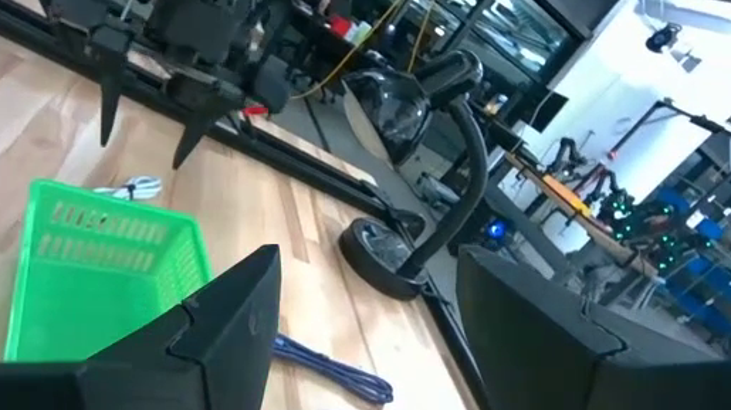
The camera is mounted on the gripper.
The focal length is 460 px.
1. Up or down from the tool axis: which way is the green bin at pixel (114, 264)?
Down.
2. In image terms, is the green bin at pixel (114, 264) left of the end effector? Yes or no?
Yes.
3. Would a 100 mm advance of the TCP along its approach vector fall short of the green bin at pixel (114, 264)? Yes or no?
Yes.
